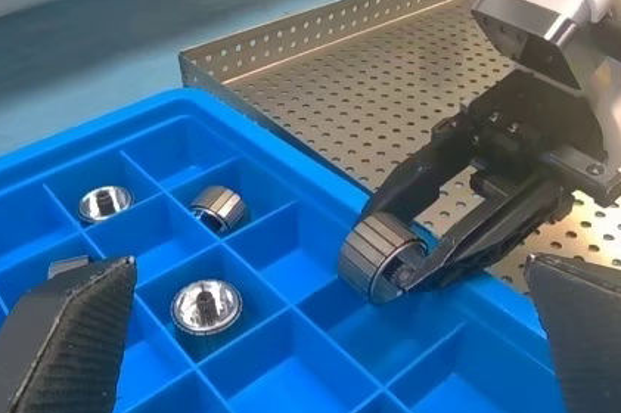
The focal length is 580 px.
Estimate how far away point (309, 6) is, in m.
0.62
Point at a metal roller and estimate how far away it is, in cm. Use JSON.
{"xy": [379, 254], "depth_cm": 23.8}
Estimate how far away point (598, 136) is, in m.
0.22
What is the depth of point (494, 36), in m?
0.22
